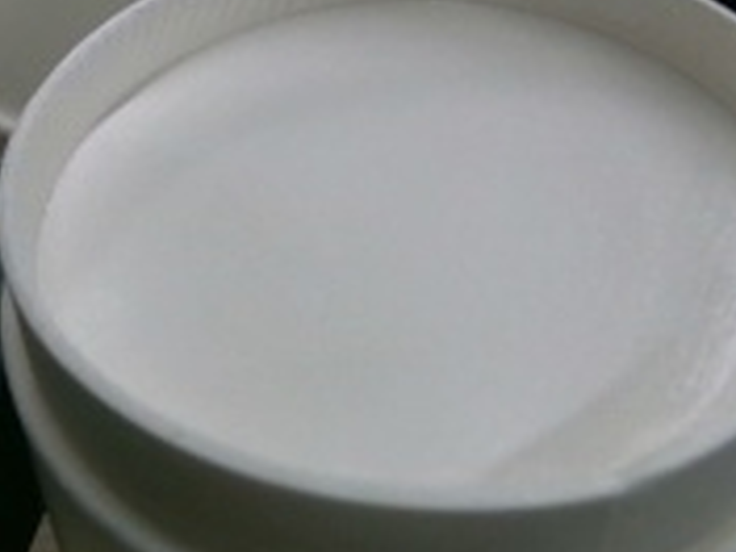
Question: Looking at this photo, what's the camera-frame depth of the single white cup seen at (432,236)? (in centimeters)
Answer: It's roughly 7.7 centimeters from the lens.

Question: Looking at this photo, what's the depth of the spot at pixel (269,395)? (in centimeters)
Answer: It's roughly 6.7 centimeters from the lens.

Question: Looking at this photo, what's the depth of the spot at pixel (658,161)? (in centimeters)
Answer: It's roughly 8.3 centimeters from the lens.

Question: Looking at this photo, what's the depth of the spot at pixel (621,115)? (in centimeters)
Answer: It's roughly 8.6 centimeters from the lens.

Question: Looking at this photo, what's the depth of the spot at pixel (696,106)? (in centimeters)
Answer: It's roughly 8.7 centimeters from the lens.

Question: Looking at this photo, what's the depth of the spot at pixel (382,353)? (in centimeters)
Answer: It's roughly 7.0 centimeters from the lens.

